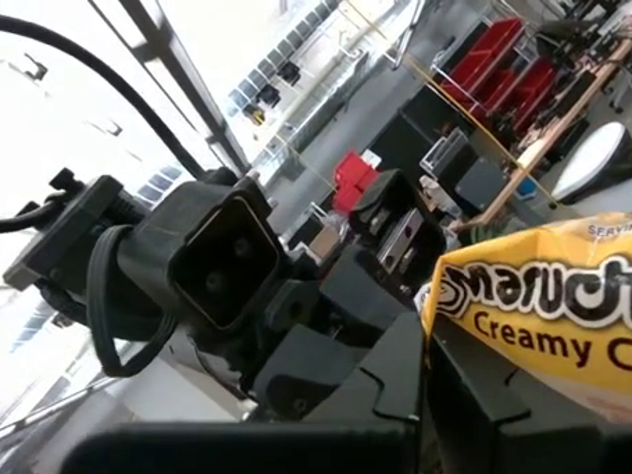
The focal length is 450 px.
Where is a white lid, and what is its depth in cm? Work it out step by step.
Location: (595, 150)
Edges: (562, 197), (615, 123)
Span in the image = sqrt((615 - 562)^2 + (197 - 123)^2) = 91 px
Actual span: about 44.2 cm
Depth = focal length * actual span / span in the image = 450 * 44.2 / 91 = 218.6 cm
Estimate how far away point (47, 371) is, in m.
4.29
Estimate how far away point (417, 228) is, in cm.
23.3
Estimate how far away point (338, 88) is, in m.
4.65
